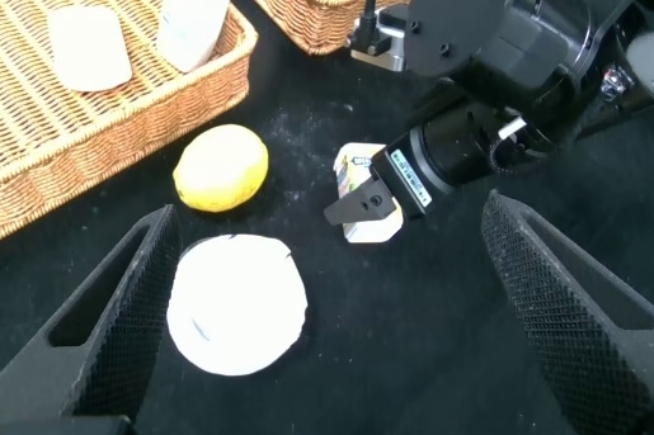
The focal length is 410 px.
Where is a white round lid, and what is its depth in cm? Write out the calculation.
Location: (238, 305)
Endpoints: (225, 375), (250, 234)
Span in the image = sqrt((250 - 225)^2 + (375 - 234)^2) = 143 px
True span ≈ 10.6 cm
Depth = focal length * true span / span in the image = 410 * 10.6 / 143 = 30.4 cm
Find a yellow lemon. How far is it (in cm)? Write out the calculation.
Location: (221, 170)
Endpoints: (186, 205), (256, 135)
Span in the image = sqrt((256 - 186)^2 + (205 - 135)^2) = 99 px
True span ≈ 8.0 cm
Depth = focal length * true span / span in the image = 410 * 8.0 / 99 = 33.1 cm
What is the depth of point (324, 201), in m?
0.380
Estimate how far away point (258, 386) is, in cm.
30.4
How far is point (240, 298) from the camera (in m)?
0.306
